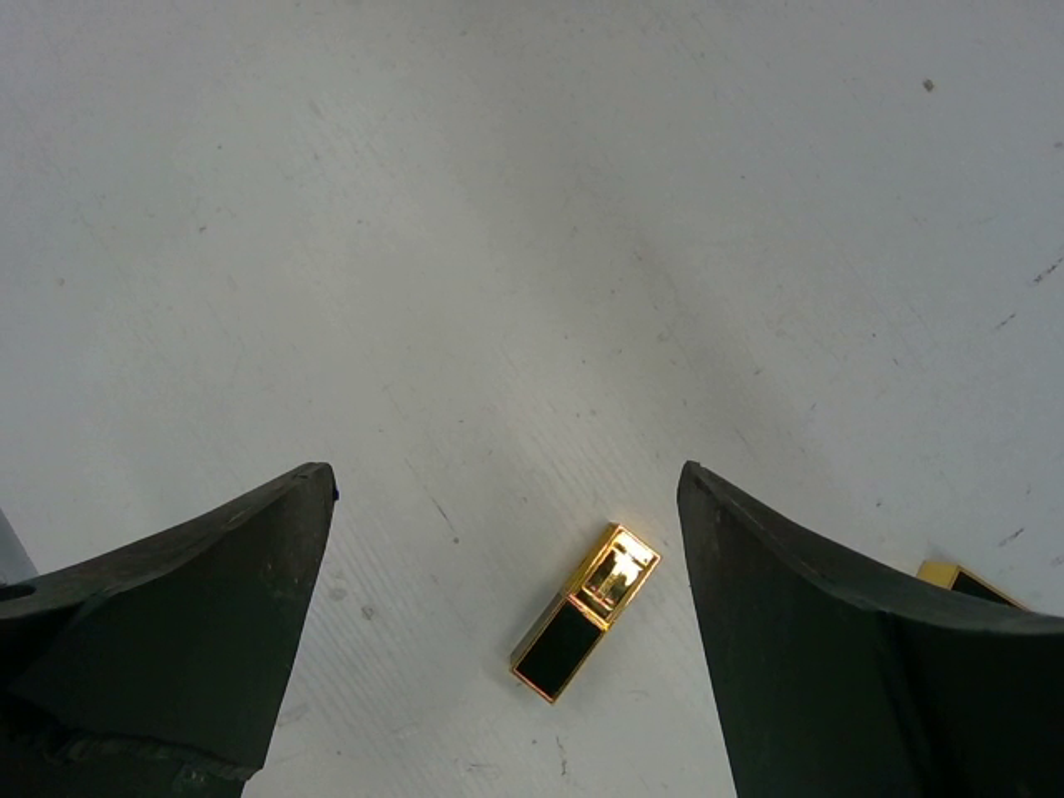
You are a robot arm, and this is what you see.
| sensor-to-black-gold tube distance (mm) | 264 |
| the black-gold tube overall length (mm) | 75 |
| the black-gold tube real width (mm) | 25 |
